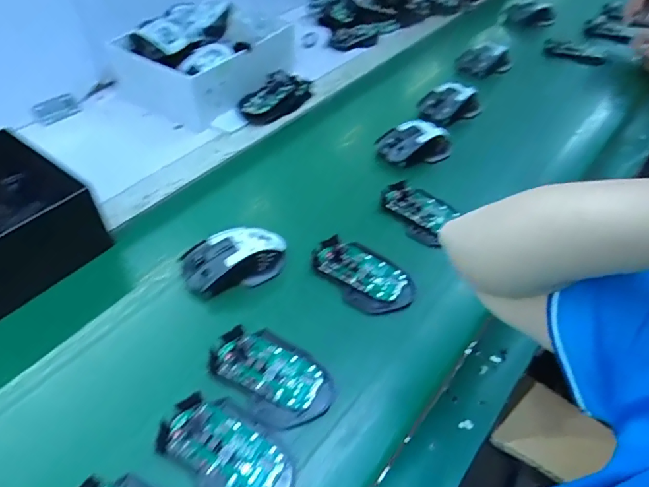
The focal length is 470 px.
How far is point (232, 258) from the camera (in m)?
0.496
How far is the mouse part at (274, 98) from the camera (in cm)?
74.3
